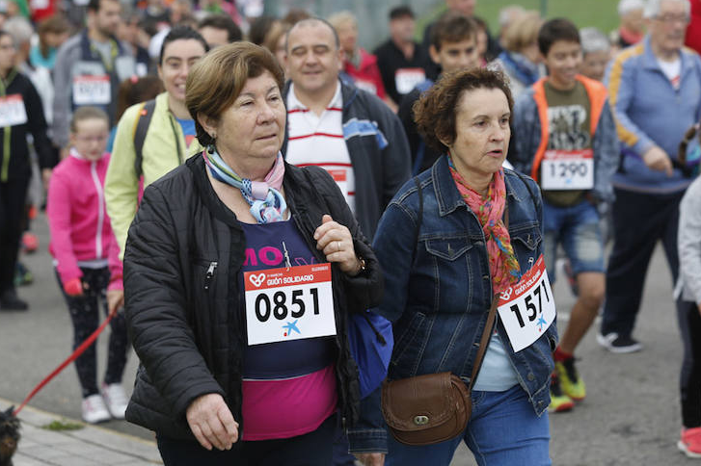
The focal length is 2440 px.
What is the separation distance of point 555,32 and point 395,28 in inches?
441

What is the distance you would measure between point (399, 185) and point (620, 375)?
4.71 metres

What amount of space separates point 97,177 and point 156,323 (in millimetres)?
8325

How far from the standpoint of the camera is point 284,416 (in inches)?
270

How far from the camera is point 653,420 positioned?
1374 cm

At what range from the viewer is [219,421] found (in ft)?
20.5

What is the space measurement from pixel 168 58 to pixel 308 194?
4.36 m

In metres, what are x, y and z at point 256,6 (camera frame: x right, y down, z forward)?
(-2.02, -4.86, 52.24)

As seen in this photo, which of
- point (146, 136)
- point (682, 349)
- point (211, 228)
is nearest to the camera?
point (211, 228)

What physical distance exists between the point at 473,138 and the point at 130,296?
66.7 inches

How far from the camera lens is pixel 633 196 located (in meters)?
16.3

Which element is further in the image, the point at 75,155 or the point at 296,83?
the point at 75,155

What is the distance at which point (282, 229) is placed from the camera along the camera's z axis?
22.9ft

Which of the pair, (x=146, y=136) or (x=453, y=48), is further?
(x=453, y=48)

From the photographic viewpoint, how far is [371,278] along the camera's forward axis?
7.10m

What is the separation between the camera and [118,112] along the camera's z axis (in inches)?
542

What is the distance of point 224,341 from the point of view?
6.65 metres

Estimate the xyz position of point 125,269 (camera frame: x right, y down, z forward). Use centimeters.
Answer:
(-62, 10, 678)

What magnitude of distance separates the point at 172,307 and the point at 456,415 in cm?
147

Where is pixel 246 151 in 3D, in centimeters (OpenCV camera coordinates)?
(-30, -23, 702)

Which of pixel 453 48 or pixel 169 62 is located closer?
pixel 169 62

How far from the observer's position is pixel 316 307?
6899 millimetres

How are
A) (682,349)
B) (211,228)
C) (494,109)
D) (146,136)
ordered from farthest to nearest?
1. (682,349)
2. (146,136)
3. (494,109)
4. (211,228)
